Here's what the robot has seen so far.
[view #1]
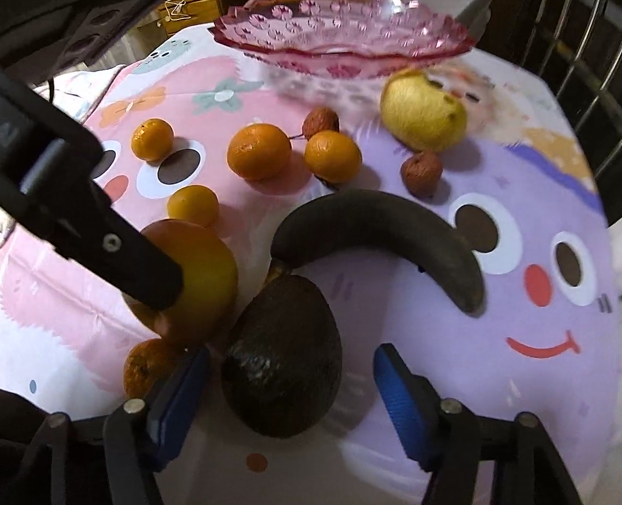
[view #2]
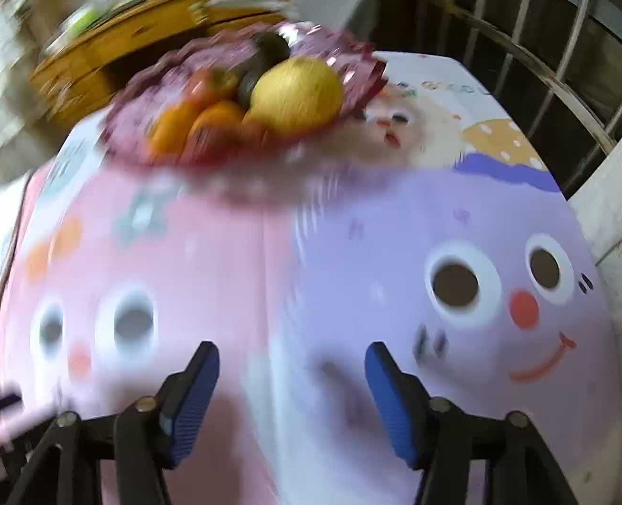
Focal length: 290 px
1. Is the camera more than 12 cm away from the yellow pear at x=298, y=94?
yes
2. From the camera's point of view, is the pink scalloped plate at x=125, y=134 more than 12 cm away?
yes
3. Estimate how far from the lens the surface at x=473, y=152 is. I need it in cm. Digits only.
25.2
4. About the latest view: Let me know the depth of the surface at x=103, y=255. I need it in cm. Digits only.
21.9
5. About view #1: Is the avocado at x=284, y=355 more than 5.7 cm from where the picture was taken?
yes
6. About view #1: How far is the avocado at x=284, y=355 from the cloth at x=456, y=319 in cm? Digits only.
11.4
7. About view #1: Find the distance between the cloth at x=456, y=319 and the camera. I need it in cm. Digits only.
16.2
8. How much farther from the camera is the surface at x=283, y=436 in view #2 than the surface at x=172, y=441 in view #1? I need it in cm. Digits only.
8.8
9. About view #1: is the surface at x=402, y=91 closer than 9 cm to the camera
no
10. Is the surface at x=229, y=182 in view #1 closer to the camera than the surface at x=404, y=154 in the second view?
yes
